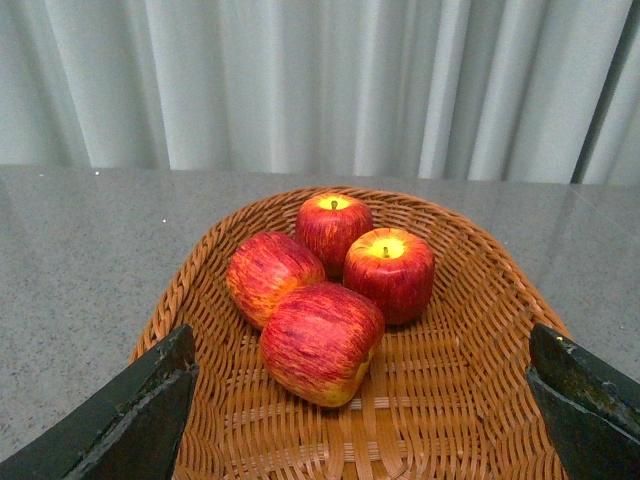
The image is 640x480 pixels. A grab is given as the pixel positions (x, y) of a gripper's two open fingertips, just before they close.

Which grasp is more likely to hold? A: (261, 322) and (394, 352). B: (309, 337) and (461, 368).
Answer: A

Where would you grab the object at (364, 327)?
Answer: [[261, 321], [390, 367]]

